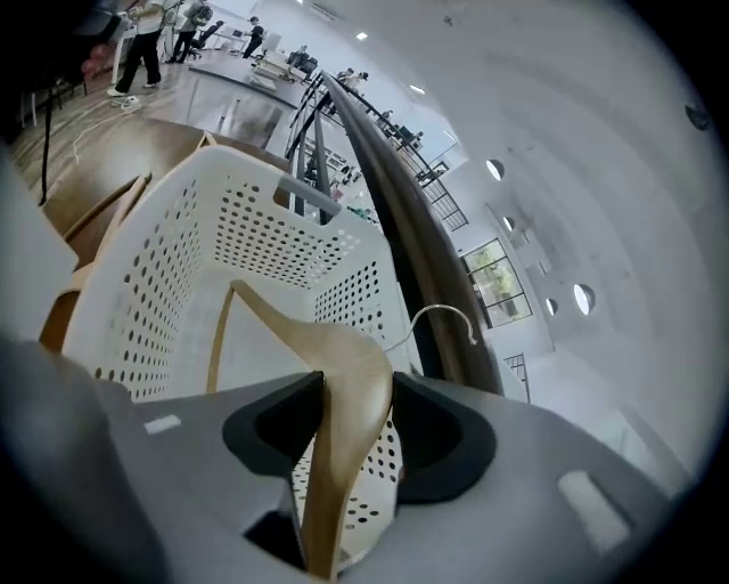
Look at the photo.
The distance of the surface at (416,143) from the surface at (432,276) is about 588.2 cm.
Relative to the camera, the surface at (262,222) sits at a depth of 22.1 cm.
The estimated distance from the surface at (262,222) to the surface at (231,183) is 7.0 cm.
As far as I can tell, the surface at (240,254) is 26.8 cm from the camera.
The range from the camera to the surface at (445,370) is 15.5 cm.
